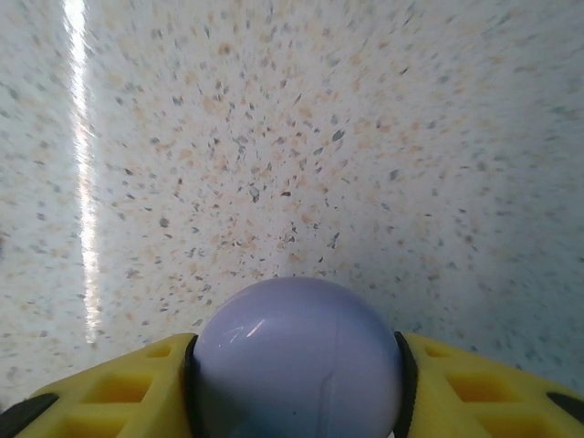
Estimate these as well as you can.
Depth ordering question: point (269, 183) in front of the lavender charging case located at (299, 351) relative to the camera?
No
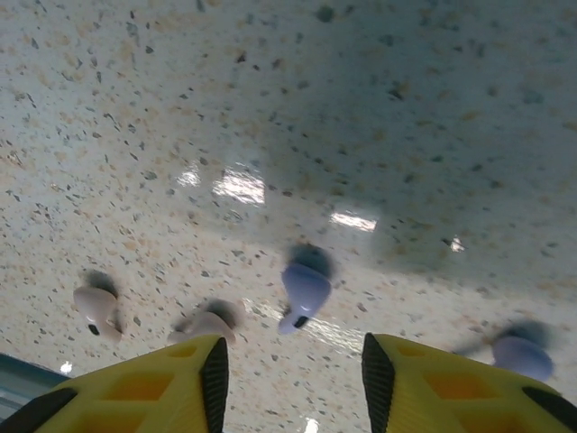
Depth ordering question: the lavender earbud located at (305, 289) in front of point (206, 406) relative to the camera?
No
